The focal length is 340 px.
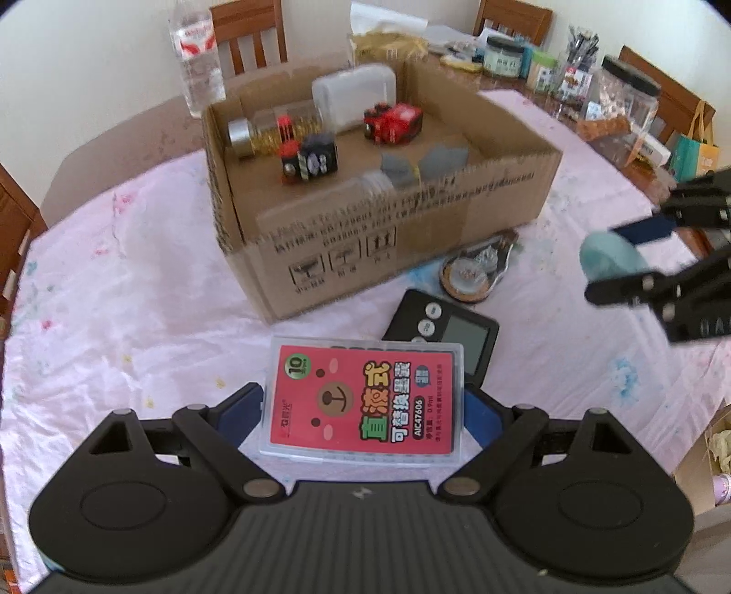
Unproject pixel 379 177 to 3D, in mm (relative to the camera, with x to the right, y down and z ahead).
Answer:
(12, -83, 207)

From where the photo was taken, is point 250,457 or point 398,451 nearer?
point 398,451

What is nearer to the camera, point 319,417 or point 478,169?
point 319,417

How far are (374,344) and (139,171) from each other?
1.336ft

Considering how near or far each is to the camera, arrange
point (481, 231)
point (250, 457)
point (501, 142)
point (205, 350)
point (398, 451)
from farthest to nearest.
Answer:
point (501, 142)
point (481, 231)
point (205, 350)
point (250, 457)
point (398, 451)

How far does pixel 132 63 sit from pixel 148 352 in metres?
1.197

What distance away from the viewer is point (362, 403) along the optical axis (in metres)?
0.136

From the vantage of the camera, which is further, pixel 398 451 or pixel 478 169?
pixel 478 169

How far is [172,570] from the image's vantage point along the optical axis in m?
0.034

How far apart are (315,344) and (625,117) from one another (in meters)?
0.503

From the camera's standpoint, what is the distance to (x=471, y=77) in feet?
1.570

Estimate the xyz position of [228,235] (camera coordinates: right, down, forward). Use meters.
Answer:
(-0.071, -0.038, 0.170)

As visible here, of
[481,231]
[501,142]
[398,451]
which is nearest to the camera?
[398,451]

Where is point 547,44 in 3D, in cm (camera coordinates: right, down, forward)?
(72.2, -102.5, 87.5)

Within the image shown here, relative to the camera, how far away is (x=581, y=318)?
223 mm

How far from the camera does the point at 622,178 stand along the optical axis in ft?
1.073

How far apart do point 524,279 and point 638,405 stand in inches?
5.36

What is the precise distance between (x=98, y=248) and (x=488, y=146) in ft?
1.334

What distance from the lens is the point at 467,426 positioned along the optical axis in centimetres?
12.6

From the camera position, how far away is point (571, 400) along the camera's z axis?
0.620 ft

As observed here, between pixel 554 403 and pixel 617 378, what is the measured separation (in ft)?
0.211

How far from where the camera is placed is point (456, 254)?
9.65 inches

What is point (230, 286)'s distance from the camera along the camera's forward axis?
0.791ft
